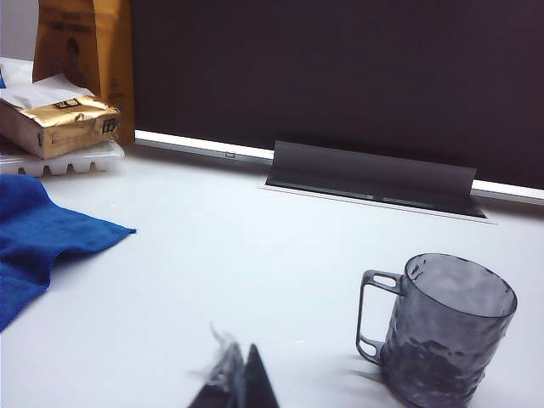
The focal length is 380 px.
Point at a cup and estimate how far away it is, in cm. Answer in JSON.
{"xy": [443, 332], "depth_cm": 25.6}
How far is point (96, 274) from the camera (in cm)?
39.5
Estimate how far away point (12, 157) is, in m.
0.560
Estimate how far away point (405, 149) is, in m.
0.725
